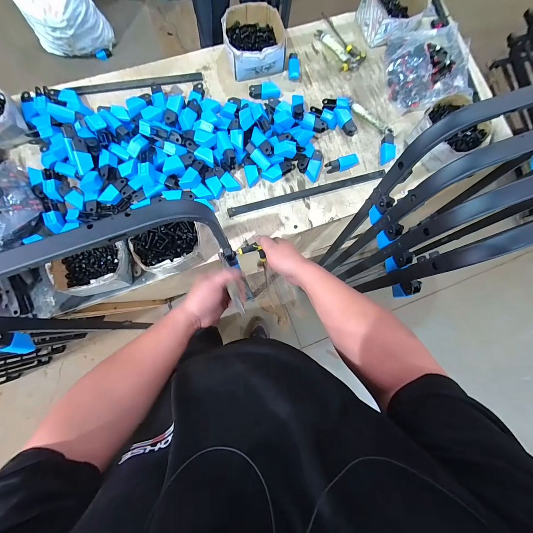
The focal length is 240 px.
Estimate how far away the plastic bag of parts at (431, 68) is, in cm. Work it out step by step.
Edge pixels: (423, 29), (423, 109)
Actual size ≈ 24.1 cm
Size in pixels = 109 − 29 = 80 px
Depth = focal length × actual size ÷ size in pixels = 240 × 24.1 ÷ 80 = 72.3 cm
